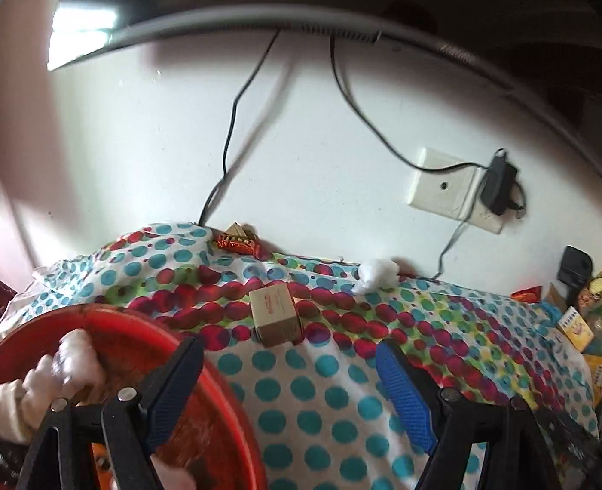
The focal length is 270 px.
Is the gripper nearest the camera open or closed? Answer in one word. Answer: Open
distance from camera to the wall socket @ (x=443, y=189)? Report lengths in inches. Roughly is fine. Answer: 13
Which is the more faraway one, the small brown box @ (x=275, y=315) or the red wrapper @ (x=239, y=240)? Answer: red wrapper
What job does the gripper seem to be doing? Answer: Perhaps putting items into a red tub
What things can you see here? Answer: A red tub with white items in it, a small brown box, a white wad, a red wrapper, a polka-dot cloth, a wall socket with a black plug, cables and a dark screen.
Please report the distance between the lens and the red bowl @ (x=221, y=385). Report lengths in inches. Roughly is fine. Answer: 7
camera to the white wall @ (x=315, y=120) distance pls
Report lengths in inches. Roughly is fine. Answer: 12
